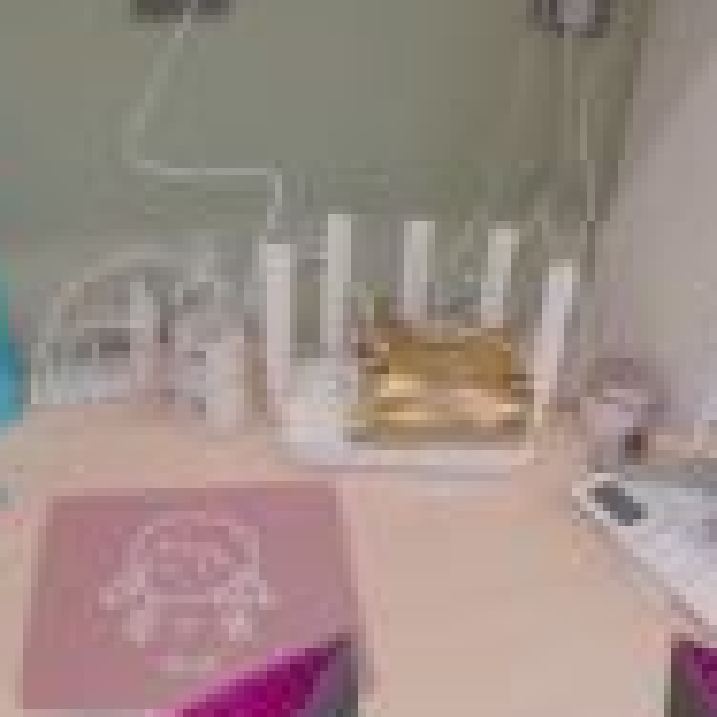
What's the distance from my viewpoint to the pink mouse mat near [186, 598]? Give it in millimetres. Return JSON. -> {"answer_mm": 462}
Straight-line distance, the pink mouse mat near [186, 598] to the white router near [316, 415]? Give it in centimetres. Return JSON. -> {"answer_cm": 20.8}
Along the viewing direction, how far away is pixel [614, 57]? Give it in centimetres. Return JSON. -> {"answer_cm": 61.0}
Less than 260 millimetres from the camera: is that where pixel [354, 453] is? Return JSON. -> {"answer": false}
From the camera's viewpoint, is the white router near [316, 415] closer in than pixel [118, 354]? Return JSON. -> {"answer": true}
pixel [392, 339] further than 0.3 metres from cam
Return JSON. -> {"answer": true}
